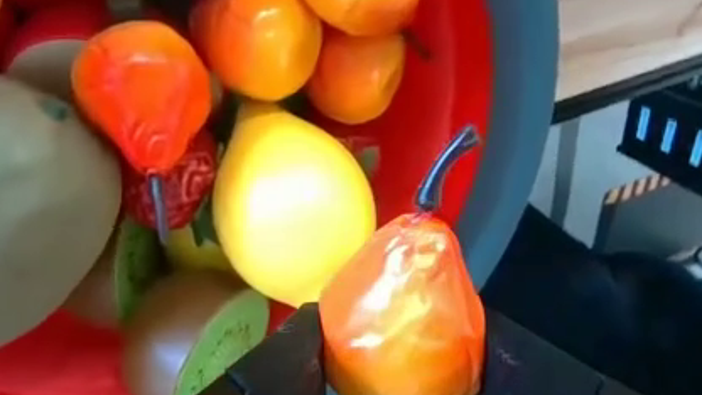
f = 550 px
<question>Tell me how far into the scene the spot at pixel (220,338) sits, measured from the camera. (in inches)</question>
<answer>6.3 inches</answer>
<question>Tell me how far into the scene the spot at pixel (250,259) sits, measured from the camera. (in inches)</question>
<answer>5.7 inches</answer>
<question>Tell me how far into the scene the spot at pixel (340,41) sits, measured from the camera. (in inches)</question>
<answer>5.9 inches</answer>
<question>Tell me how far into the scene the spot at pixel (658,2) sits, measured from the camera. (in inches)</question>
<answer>18.5 inches</answer>
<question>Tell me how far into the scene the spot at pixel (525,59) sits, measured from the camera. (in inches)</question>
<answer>5.8 inches</answer>
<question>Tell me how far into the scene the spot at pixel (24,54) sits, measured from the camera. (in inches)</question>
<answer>5.1 inches</answer>
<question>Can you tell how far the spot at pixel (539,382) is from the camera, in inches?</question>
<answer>2.8 inches</answer>
